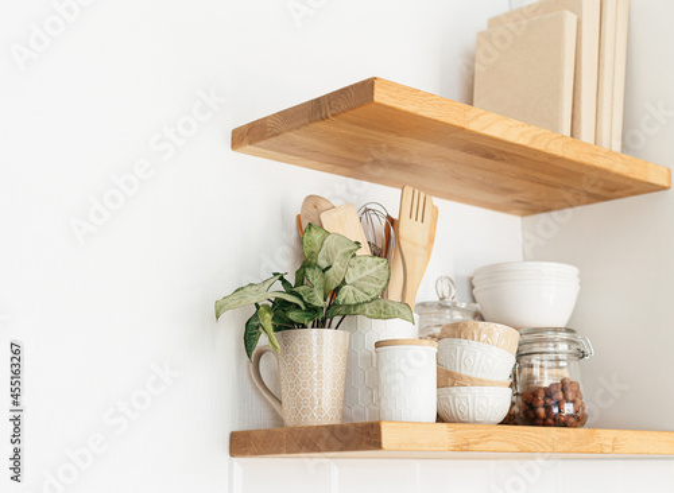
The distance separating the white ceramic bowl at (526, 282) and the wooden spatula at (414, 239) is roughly 0.27 m.
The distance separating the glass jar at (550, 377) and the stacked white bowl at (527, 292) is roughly 0.18 m.
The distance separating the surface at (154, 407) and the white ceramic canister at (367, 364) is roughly 0.29 m.
